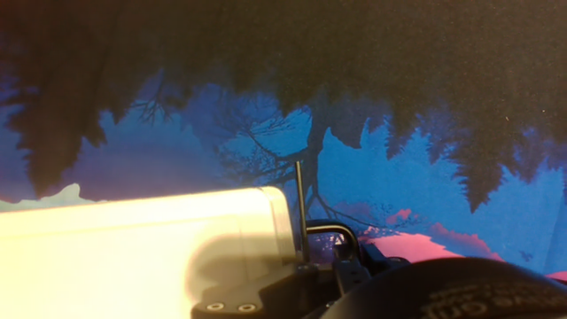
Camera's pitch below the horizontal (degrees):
87
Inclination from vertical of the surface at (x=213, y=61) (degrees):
90
